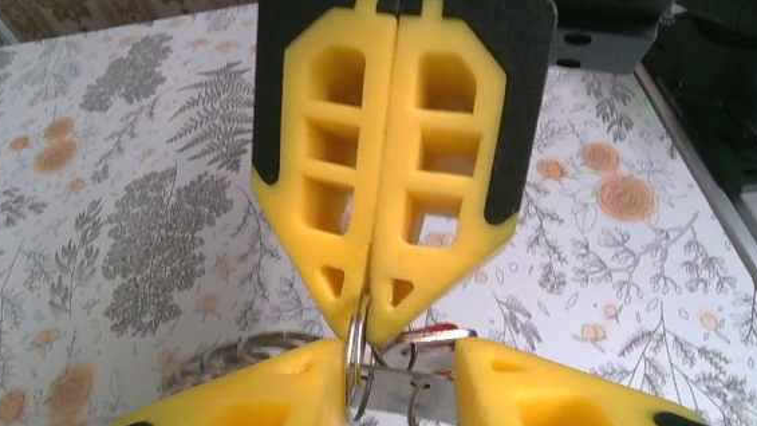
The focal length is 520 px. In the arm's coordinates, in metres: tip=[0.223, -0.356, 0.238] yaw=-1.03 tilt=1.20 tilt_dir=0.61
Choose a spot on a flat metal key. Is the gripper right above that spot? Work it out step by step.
Flat metal key: pixel (393, 397)
Spot straight below the gripper: (415, 396)
Offset right in the image ≈ -0.006 m
Offset up in the image ≈ 0.002 m
Image right, in the arm's axes = (cos(yaw), sin(yaw)) = (cos(-1.03), sin(-1.03)) = (0.515, -0.857)
Image up, in the arm's axes = (-sin(yaw), cos(yaw)) = (0.857, 0.515)
Move = offset right × image right + offset up × image up = -0.006 × (0.515, -0.857) + 0.002 × (0.857, 0.515) = (-0.001, 0.006) m
Target = tip + move = (0.223, -0.356) + (-0.001, 0.006) = (0.222, -0.350) m
Length of the move = √((-0.001)² + 0.006²) = 0.006 m
Lined up (within 0.02 m)? 0.006 < 0.02, so yes
